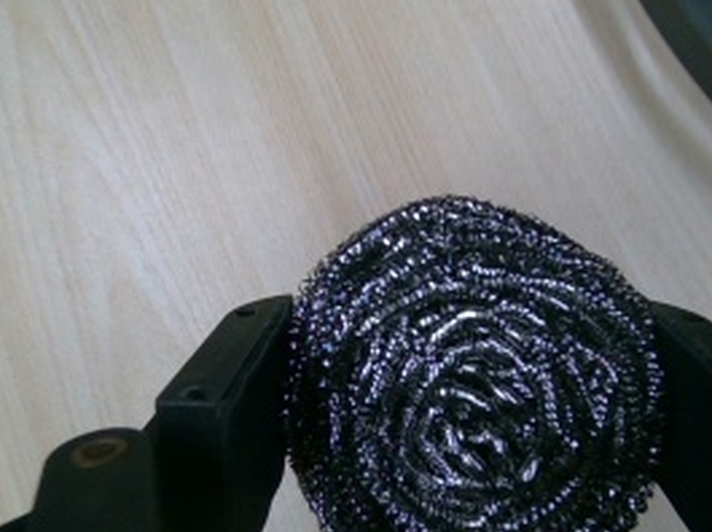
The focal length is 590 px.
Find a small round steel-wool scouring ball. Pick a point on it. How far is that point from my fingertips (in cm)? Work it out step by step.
Where the fingertips would meet: pixel (448, 326), depth ≈ 11.2 cm
Small round steel-wool scouring ball: pixel (471, 412), depth ≈ 6.6 cm
Forward = object depth − fingertip depth = 6.6 − 11.2 = -4.6 cm
Right of the fingertips ≈ -0.1 cm
Down from the fingertips ≈ 0.7 cm
Straight-line distance = √(forward² + right² + down²) = √((-4.6)² + (-0.1)² + 0.7²) = 4.7 cm
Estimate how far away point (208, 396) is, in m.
0.066
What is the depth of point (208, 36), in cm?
16.7
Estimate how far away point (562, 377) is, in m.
0.067
